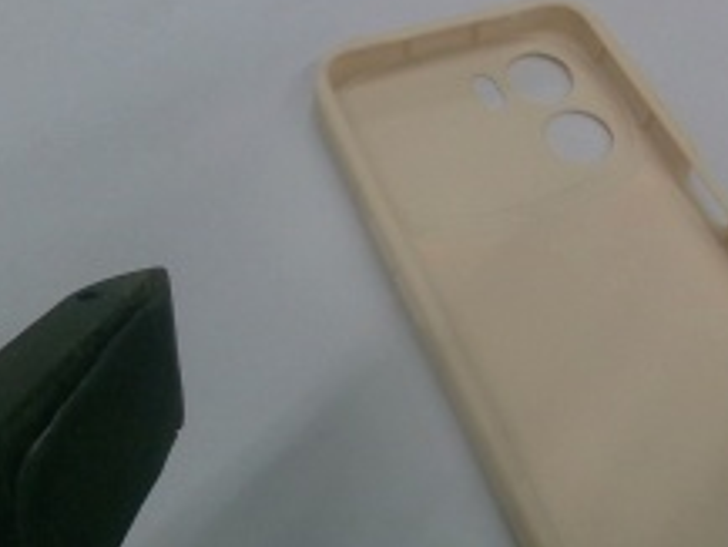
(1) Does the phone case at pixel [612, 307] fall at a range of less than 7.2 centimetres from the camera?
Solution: no
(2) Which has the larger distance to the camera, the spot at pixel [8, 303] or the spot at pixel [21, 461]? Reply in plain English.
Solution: Between the spot at pixel [8, 303] and the spot at pixel [21, 461], the object deeper in the scene is the spot at pixel [8, 303].
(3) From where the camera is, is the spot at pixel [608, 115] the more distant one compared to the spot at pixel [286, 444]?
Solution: yes
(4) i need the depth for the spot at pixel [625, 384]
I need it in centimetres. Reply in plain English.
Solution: The camera sees the spot at pixel [625, 384] at a depth of 15.3 centimetres.
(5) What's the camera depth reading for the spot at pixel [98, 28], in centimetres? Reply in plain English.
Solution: The camera is separated from the spot at pixel [98, 28] by 19.2 centimetres.
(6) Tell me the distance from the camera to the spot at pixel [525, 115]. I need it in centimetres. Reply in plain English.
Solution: The spot at pixel [525, 115] is at a depth of 18.7 centimetres.
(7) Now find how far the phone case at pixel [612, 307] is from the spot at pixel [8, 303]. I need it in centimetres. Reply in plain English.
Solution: A string stretched from the spot at pixel [8, 303] to the phone case at pixel [612, 307] would measure 12.9 centimetres.
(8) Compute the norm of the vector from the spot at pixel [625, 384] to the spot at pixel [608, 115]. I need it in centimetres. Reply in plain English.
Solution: The estimated distance from the spot at pixel [608, 115] to the spot at pixel [625, 384] is 7.5 centimetres.
